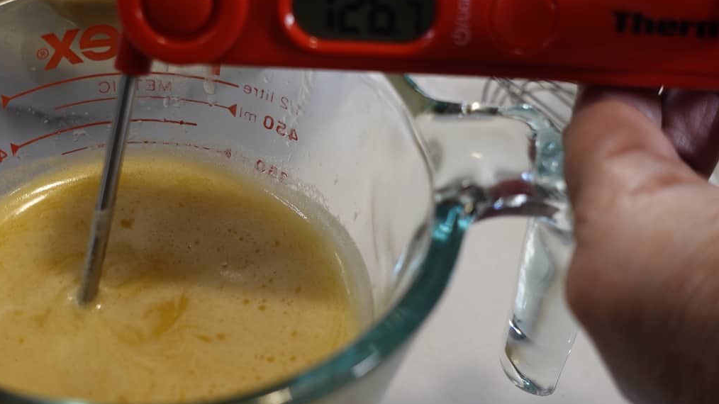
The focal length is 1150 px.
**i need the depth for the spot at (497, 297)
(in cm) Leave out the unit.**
30.9

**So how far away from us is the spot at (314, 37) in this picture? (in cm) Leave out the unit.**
22.0

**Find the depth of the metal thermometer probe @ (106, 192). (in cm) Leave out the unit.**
25.9

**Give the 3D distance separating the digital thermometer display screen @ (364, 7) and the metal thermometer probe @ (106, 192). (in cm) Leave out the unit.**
7.7

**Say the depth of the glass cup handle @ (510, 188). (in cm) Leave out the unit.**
23.4

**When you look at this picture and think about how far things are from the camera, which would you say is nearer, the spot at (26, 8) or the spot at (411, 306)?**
spot at (411, 306)

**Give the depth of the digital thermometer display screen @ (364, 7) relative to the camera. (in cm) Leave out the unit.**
21.8

